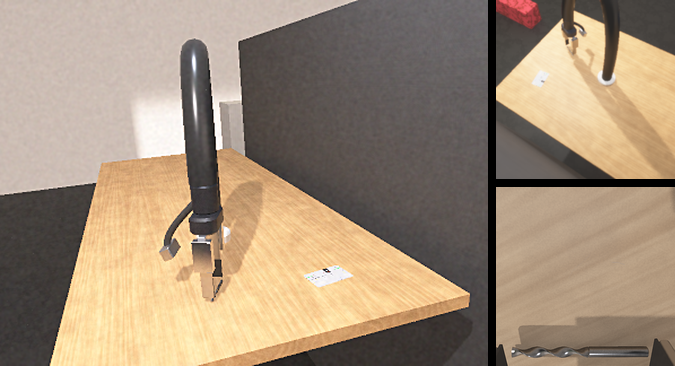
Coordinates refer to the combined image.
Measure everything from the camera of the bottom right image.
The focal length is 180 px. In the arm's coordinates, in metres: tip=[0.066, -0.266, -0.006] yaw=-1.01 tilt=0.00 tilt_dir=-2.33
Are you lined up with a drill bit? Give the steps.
Drill bit: at (584, 352)
Going straight down, the gripper lands at: (579, 338)
Gap right in the picture ≈ 0.002 m
Gap up in the picture ≈ -0.006 m
Picture right, in the arm's axes = (cos(yaw), sin(yaw)) = (cos(-1.01), sin(-1.01)) = (0.532, -0.847)
Picture up, in the arm's axes = (-sin(yaw), cos(yaw)) = (0.847, 0.532)
Move = gap right · picture right + gap up · picture up = 0.002 · (0.532, -0.847) + (-0.006) · (0.847, 0.532) = (-0.004, -0.005) m
Target = tip + move = (0.066, -0.266) + (-0.004, -0.005) = (0.062, -0.271) m
Length of the move = √((-0.004)² + (-0.005)²) = 0.006 m
Lined up (within 0.02 m)? 0.006 < 0.02, so yes
